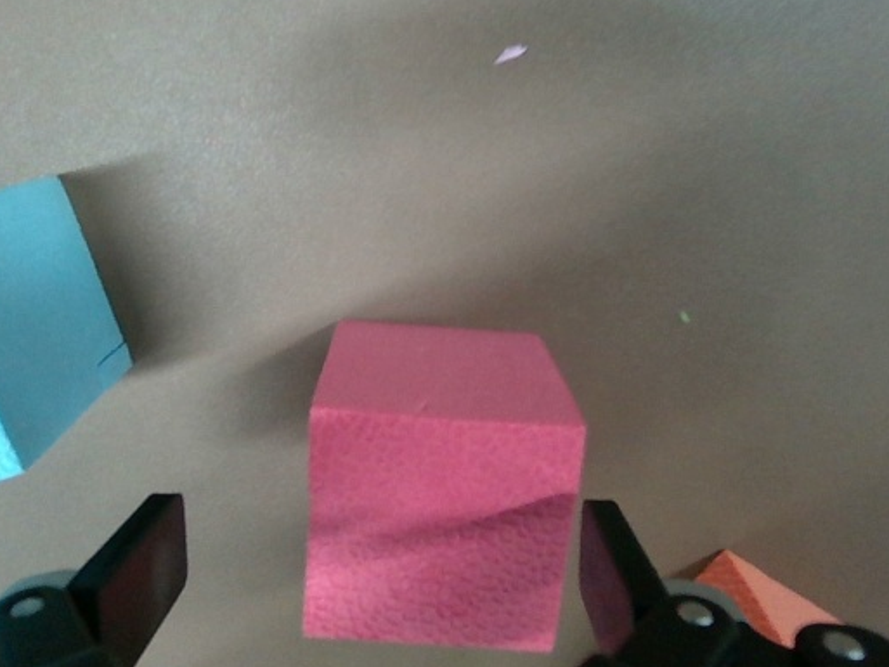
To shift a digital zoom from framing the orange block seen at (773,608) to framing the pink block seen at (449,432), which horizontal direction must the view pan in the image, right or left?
left
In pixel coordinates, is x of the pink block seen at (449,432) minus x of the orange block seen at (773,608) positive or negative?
negative
